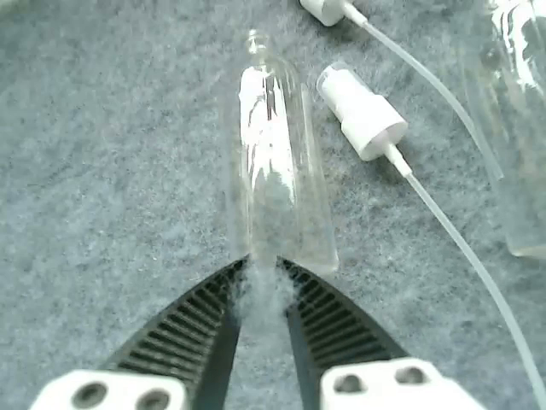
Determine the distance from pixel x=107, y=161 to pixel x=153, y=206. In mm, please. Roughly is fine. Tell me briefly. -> About 43 millimetres apart.
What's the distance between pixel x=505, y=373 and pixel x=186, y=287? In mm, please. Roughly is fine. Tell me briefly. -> Around 139 millimetres, point to point.
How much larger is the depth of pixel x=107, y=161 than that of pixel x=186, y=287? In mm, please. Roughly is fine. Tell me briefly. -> 31 millimetres farther.
